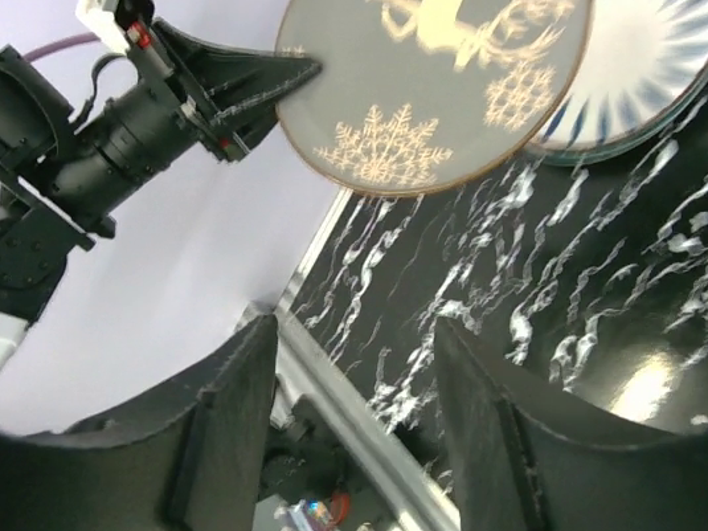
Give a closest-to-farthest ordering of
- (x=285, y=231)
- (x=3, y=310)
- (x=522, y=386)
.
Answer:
(x=522, y=386) → (x=3, y=310) → (x=285, y=231)

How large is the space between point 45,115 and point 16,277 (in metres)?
0.106

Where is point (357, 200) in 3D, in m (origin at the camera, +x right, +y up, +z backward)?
(0.006, 0.088, -0.700)

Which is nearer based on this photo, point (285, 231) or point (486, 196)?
point (486, 196)

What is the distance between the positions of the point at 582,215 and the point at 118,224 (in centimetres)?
54.2

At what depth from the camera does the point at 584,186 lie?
47.2cm

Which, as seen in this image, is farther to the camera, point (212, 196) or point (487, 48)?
point (212, 196)

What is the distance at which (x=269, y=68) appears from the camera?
355 millimetres

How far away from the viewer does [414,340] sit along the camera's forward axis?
56.9 centimetres

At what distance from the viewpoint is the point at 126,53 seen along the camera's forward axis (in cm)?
35.2

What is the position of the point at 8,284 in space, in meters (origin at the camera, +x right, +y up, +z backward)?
(-0.222, -0.012, -0.333)

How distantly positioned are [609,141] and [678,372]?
19.5 cm

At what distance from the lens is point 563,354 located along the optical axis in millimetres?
448

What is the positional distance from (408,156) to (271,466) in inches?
13.47

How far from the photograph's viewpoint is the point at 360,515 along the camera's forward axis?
0.552 meters

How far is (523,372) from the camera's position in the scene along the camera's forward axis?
100mm

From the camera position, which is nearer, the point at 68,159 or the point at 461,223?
the point at 68,159

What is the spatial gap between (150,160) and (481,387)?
340 millimetres

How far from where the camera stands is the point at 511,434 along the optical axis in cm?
7.1

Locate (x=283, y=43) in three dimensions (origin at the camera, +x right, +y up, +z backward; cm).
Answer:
(-5.0, 15.9, -36.7)

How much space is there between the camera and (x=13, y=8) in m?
0.504

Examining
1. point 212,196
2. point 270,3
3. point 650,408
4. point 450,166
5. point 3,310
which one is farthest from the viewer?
point 212,196

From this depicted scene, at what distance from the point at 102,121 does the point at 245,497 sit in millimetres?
329
